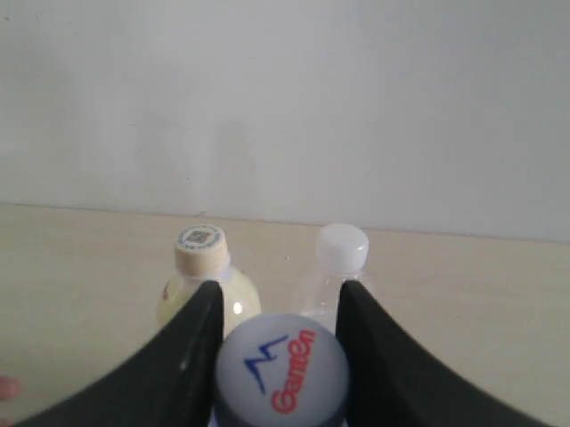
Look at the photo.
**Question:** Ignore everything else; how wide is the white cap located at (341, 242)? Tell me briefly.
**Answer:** In reality, the white cap located at (341, 242) is 1.2 inches wide.

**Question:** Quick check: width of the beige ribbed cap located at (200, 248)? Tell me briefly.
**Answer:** The physical width of the beige ribbed cap located at (200, 248) comes out to 1.1 inches.

